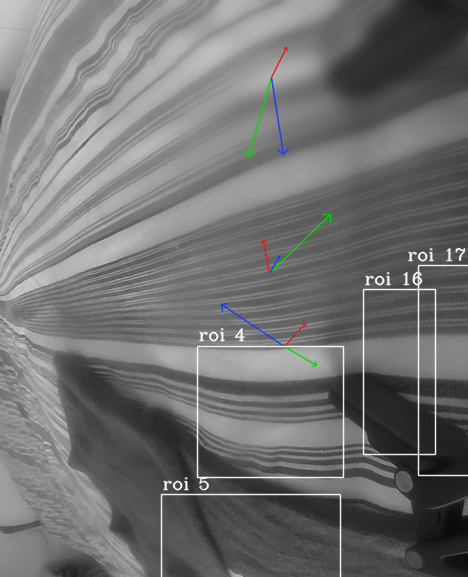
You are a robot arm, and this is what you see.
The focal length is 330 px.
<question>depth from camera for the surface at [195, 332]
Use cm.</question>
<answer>about 14.6 cm</answer>
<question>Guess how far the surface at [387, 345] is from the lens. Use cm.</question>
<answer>about 8.7 cm</answer>
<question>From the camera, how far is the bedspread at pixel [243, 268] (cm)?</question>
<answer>about 11.9 cm</answer>
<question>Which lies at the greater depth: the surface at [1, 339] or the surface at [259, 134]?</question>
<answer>the surface at [1, 339]</answer>
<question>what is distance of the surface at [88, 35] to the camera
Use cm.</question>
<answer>about 16.0 cm</answer>
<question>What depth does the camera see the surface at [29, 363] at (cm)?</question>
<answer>about 48.4 cm</answer>
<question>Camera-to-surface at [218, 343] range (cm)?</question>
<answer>about 13.7 cm</answer>
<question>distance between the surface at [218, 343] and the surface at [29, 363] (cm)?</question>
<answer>about 50.2 cm</answer>
